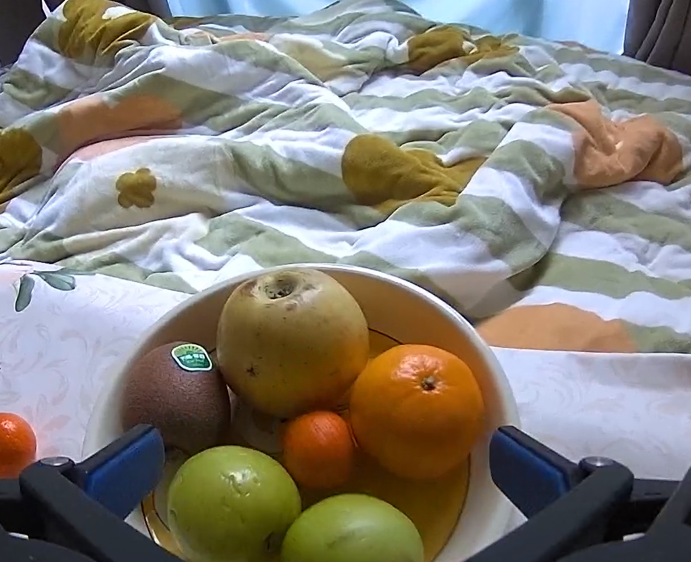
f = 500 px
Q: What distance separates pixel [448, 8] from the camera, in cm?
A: Close to 121.6 cm.
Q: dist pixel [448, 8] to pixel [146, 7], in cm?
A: My estimate is 84.9 cm.
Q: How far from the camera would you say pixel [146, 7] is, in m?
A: Close to 1.252 m.
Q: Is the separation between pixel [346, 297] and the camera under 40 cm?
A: Yes
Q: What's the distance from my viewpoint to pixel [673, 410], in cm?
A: I'd say 23.5 cm.
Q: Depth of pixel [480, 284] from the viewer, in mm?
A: I'd say 490 mm.
